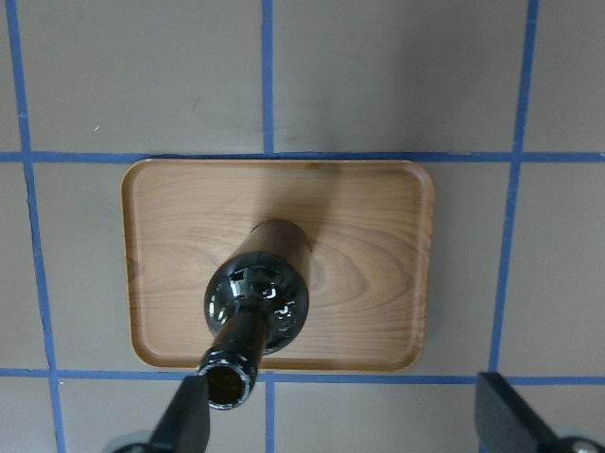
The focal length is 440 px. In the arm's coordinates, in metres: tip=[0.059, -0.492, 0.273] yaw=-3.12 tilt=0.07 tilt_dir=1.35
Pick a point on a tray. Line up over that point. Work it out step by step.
Tray: at (364, 212)
Going straight down, the gripper lands at: (323, 233)
Error right in the picture ~ 0.041 m
Error up in the picture ~ 0.021 m
Picture right, in the arm's axes = (cos(yaw), sin(yaw)) = (cos(-3.12), sin(-3.12)) = (-1.000, -0.022)
Picture up, in the arm's axes = (-sin(yaw), cos(yaw)) = (0.022, -1.000)
Move = error right * picture right + error up * picture up = 0.041 * (-1.000, -0.022) + 0.021 * (0.022, -1.000) = (-0.041, -0.022) m
Goal = tip + move = (0.059, -0.492) + (-0.041, -0.022) = (0.018, -0.514) m
Distance to move = sqrt((-0.041)**2 + (-0.022)**2) = 0.047 m
Lined up to begin with (within 0.02 m)? 0.047 >= 0.02, so no
